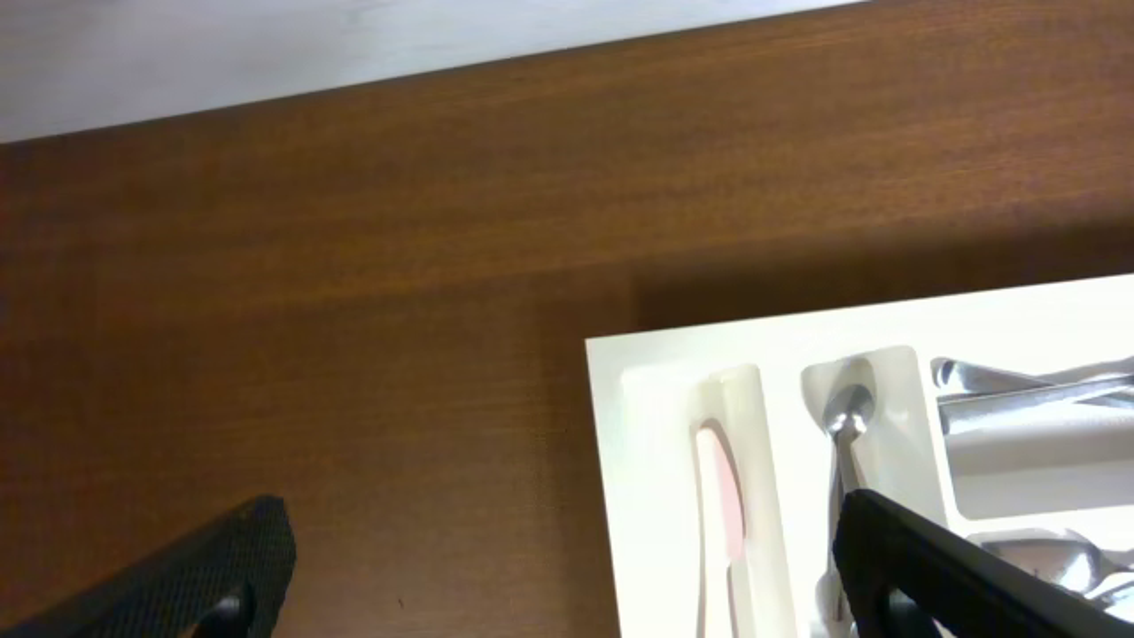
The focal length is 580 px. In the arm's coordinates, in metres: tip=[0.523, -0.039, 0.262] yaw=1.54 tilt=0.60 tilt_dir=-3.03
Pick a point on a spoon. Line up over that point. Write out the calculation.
Spoon: pixel (1056, 557)
Going straight down, the gripper lands at: (605, 436)
Error right in the image ≈ 0.252 m
Error up in the image ≈ -0.065 m
Image right, in the arm's axes = (cos(yaw), sin(yaw)) = (cos(1.54), sin(1.54)) = (0.031, 1.000)
Image up, in the arm's axes = (-sin(yaw), cos(yaw)) = (-1.000, 0.031)
Move = error right × image right + error up × image up = 0.252 × (0.031, 1.000) + (-0.065) × (-1.000, 0.031) = (0.073, 0.250) m
New position = tip + move = (0.523, -0.039) + (0.073, 0.250) = (0.596, 0.211) m
Length of the move = √(0.073² + 0.250²) = 0.260 m
Lined up already (within 0.02 m)? 0.260 ≥ 0.02, so no
